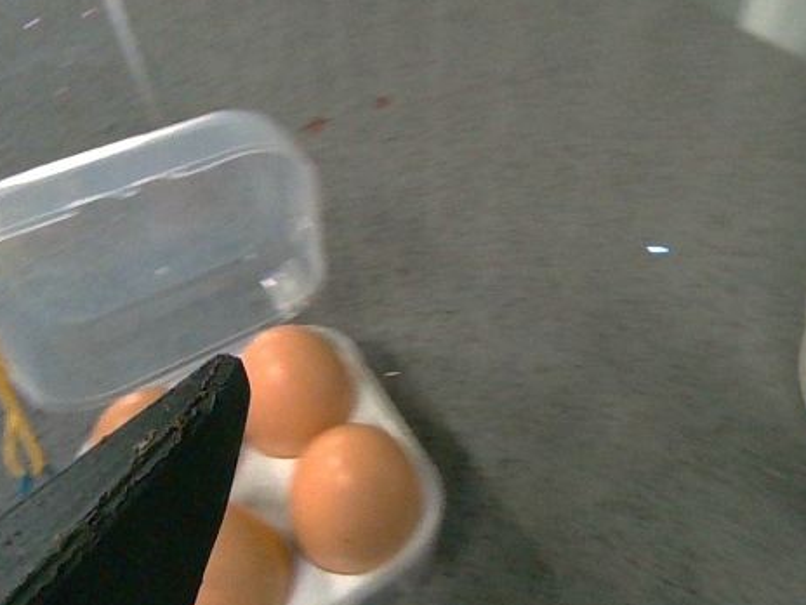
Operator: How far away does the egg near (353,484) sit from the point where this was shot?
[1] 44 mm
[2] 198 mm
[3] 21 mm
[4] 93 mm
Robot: 2
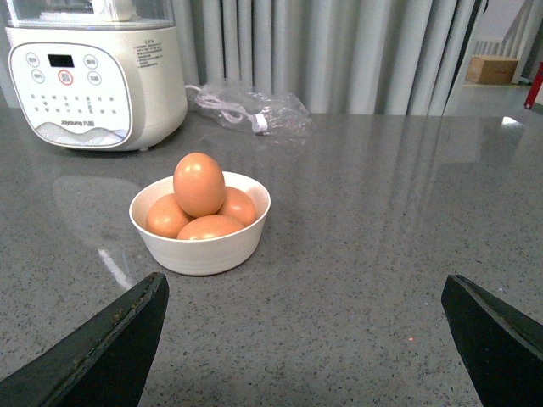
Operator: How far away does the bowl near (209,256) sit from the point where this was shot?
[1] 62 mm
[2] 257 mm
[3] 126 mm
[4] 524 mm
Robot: 2
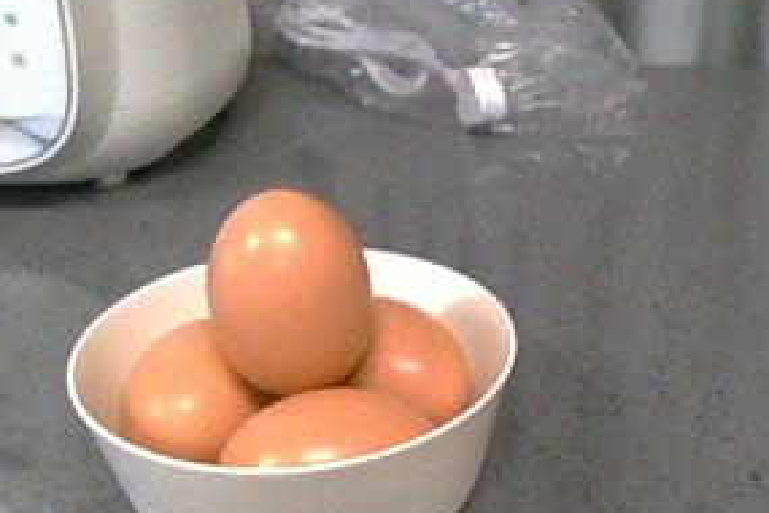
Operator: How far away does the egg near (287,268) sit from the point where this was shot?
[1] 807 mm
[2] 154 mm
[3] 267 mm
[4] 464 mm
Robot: 3
